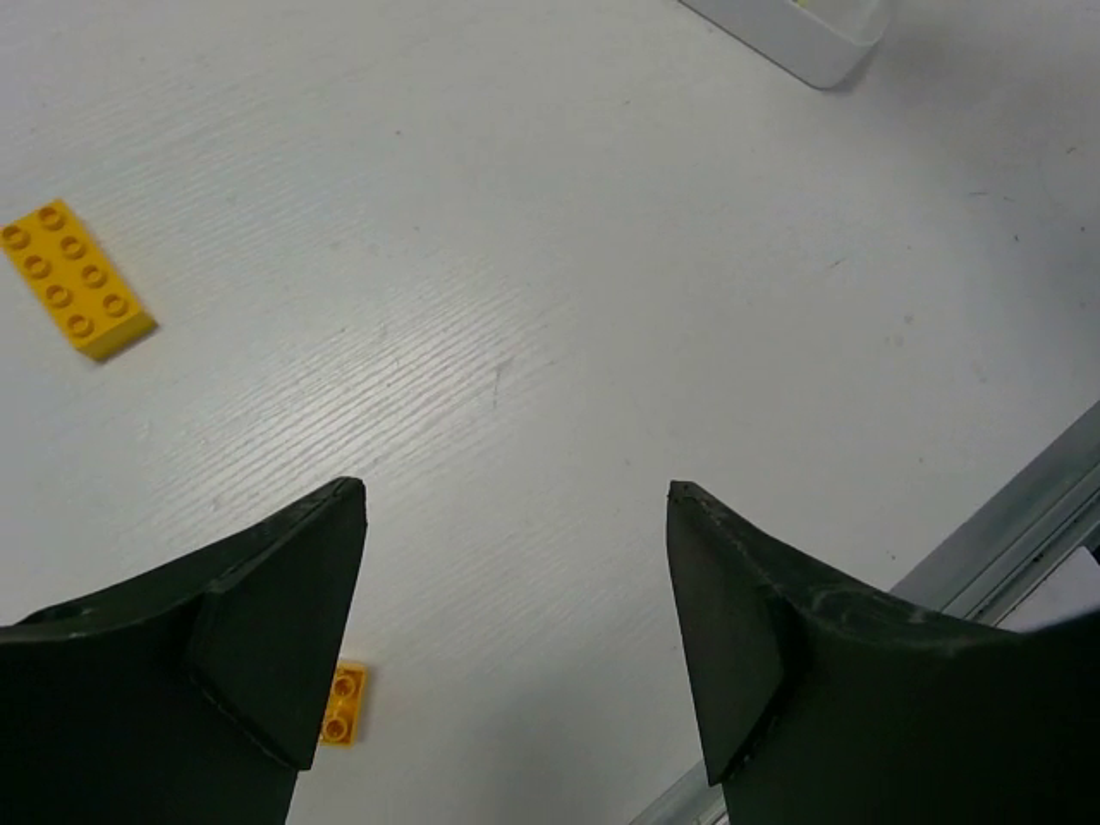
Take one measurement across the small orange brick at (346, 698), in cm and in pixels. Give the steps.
Real size ≈ 3.3 cm
Edge pixels: (336, 746), (354, 662)
Apparent size = √((354 - 336)² + (746 - 662)²) = 86 px
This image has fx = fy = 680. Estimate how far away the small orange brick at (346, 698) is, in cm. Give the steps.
Depth = focal length × real size / apparent size = 680 × 3.3 / 86 = 26.1 cm
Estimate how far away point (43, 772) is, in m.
0.059
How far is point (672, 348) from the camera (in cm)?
35.4
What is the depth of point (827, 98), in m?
0.405
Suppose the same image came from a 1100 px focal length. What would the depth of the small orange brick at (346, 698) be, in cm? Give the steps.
Depth = focal length × real size / apparent size = 1100 × 3.3 / 86 = 42.2 cm
